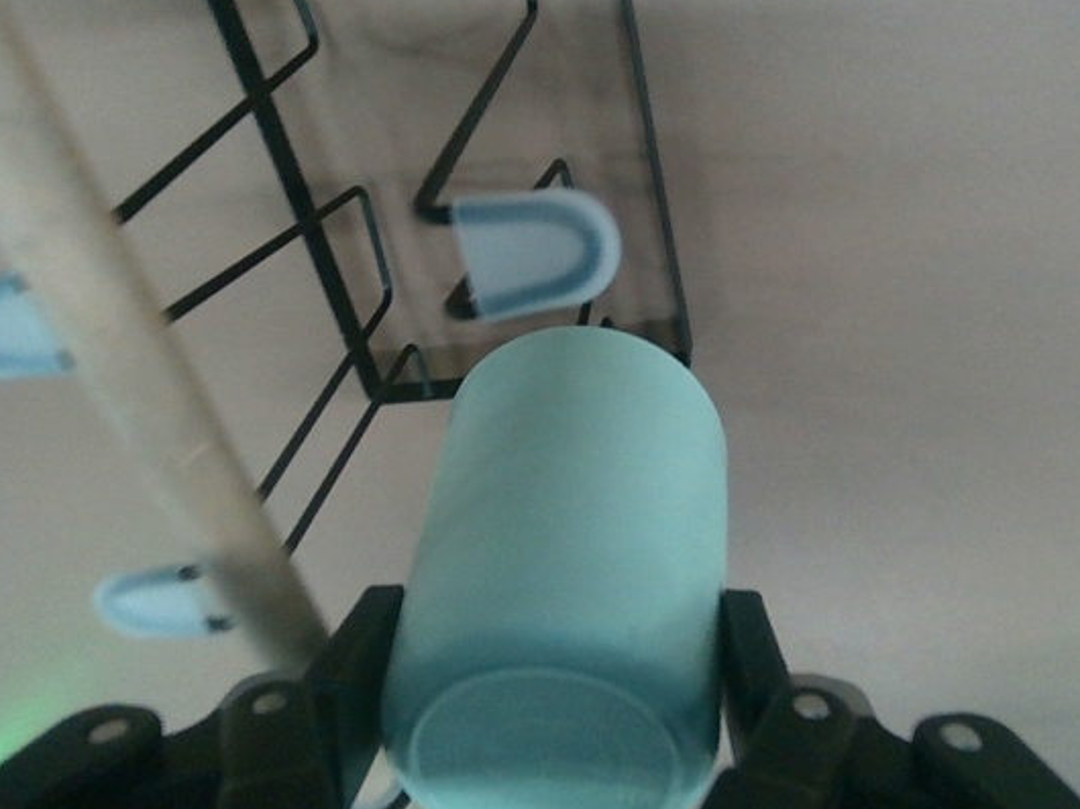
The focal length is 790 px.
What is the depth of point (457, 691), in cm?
12.0
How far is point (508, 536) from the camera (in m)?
0.14
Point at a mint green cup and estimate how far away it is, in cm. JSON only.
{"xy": [555, 681], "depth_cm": 11.9}
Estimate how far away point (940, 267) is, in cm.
27.9
